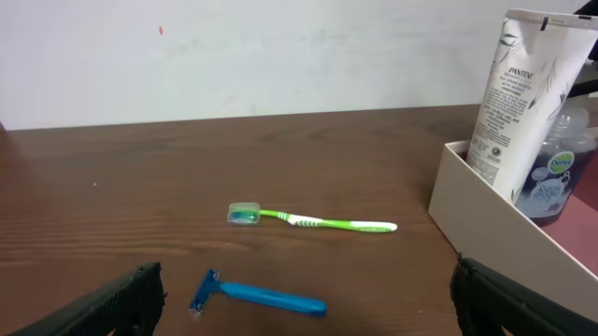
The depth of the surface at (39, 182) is 43 centimeters.
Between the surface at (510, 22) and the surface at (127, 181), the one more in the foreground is the surface at (510, 22).
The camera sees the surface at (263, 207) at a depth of 37 centimeters.
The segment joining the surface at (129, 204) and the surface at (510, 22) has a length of 44 centimeters.
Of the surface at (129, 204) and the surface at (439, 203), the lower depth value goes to the surface at (439, 203).
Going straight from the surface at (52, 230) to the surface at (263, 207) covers 24 centimeters.
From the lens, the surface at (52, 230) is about 35 centimeters away.
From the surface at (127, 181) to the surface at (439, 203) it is 41 centimeters.
